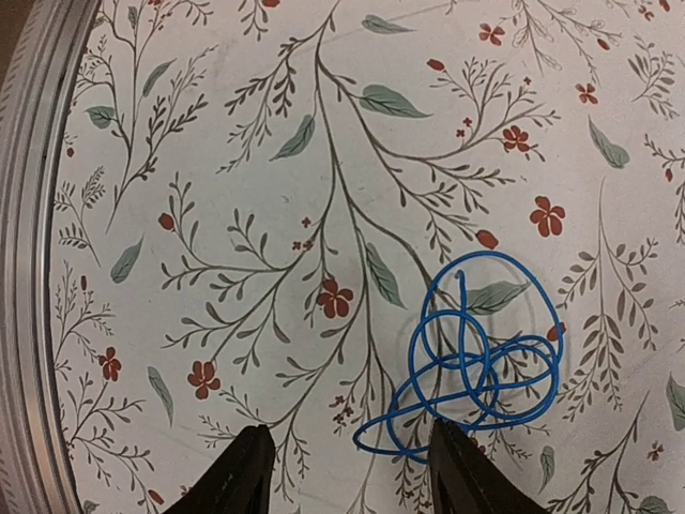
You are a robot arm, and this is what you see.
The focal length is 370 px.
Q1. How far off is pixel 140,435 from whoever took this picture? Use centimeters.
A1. 15.9

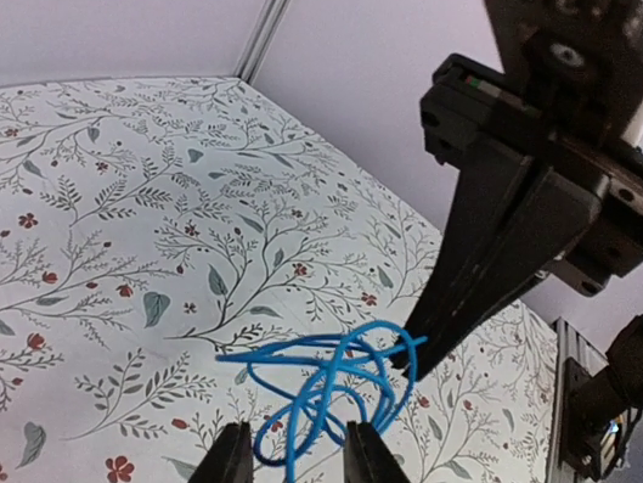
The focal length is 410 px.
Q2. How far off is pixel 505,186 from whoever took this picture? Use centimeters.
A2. 11.6

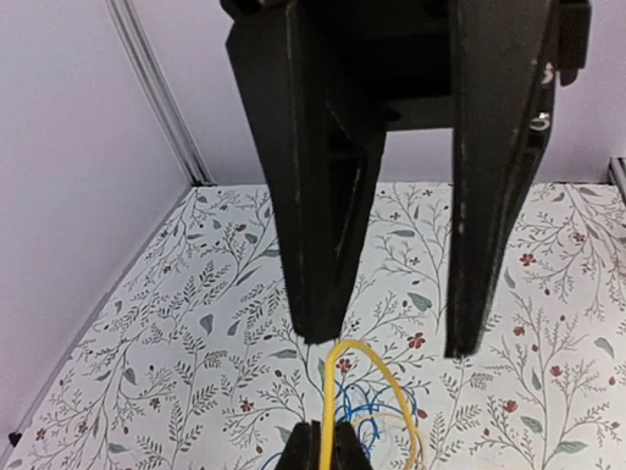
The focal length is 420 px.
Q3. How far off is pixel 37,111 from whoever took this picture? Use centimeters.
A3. 47.4

